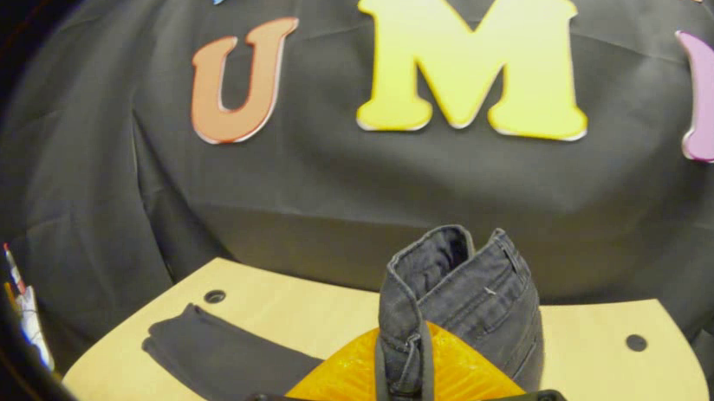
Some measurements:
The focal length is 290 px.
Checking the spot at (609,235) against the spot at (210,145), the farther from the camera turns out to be the spot at (210,145).
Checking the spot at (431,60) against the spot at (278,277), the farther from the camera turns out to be the spot at (278,277).
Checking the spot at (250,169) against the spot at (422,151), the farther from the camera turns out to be the spot at (250,169).
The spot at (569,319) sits 36.7cm from the camera.
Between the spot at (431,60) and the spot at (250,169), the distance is 40.8cm.
